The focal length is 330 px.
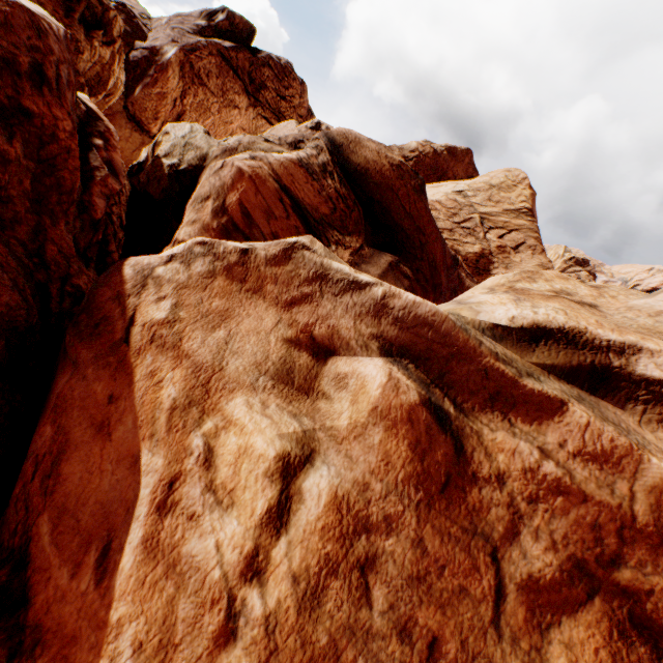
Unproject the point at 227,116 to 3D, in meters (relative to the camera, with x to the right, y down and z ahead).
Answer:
(-9.31, -19.23, 29.66)

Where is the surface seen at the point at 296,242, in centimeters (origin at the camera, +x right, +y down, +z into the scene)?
(-58, -149, 557)

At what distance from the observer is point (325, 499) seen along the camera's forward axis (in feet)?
12.3

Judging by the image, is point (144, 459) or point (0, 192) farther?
point (0, 192)

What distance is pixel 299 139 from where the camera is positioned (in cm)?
1412

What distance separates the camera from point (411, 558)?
3.44 metres

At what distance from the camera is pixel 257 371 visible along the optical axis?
488 cm

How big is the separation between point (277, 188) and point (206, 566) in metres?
8.79

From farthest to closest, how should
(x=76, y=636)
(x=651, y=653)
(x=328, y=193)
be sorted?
1. (x=328, y=193)
2. (x=76, y=636)
3. (x=651, y=653)

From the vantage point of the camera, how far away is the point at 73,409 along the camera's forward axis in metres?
4.62

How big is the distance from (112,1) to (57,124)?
1384 inches

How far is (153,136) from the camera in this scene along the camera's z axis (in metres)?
28.0

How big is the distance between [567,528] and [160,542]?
440 cm

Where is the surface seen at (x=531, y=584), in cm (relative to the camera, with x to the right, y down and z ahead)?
(201, 255, 333)

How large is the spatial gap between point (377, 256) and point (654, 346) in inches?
291

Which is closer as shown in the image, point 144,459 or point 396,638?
point 396,638

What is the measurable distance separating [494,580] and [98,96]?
65.9 feet

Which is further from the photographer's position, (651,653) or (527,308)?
(527,308)

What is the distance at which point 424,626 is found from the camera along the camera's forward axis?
3295mm

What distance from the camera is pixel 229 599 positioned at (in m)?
3.47

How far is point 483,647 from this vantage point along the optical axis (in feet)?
10.6

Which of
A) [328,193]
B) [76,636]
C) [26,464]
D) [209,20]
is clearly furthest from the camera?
[209,20]

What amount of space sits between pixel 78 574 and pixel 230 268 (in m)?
4.45
